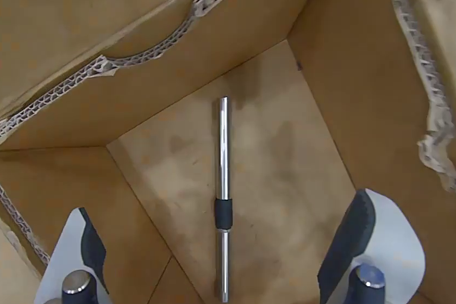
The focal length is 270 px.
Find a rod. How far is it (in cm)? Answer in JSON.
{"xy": [223, 204], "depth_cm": 27.8}
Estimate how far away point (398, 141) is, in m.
0.170
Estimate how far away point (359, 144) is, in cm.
22.5
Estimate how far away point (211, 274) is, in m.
0.310
